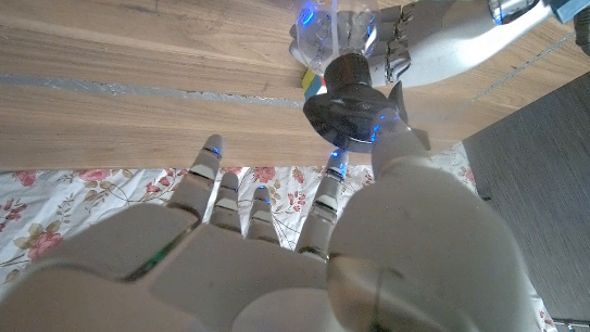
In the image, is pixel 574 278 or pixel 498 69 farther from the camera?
pixel 574 278

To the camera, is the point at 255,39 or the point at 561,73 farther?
the point at 561,73

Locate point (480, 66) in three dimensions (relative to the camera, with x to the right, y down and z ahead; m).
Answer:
(0.344, -0.168, 0.455)

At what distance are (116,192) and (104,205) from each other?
0.032 m

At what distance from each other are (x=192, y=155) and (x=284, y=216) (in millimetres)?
253

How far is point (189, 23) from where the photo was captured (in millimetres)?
283

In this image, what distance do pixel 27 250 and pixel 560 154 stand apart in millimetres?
2242

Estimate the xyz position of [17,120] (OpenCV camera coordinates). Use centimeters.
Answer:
(-39.4, -5.8, 36.0)

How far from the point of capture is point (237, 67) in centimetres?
35.1

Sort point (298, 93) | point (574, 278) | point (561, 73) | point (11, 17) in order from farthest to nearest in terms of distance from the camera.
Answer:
1. point (574, 278)
2. point (561, 73)
3. point (298, 93)
4. point (11, 17)

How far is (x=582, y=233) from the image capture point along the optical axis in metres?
1.286

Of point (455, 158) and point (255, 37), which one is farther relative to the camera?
point (455, 158)

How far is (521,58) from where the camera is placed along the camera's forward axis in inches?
18.02

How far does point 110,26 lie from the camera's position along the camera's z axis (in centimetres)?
27.1

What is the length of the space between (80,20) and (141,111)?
0.143 metres

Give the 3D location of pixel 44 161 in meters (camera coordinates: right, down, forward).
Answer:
(-0.459, -0.007, 0.456)

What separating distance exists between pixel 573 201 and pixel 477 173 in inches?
19.20

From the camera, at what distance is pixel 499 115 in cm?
65.3

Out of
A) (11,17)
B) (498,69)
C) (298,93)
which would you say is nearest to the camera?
(11,17)

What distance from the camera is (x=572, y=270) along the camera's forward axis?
51.52 inches

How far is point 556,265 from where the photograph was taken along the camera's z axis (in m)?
1.358

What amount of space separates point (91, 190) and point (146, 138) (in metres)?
0.184

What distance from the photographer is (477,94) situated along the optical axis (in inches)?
21.51
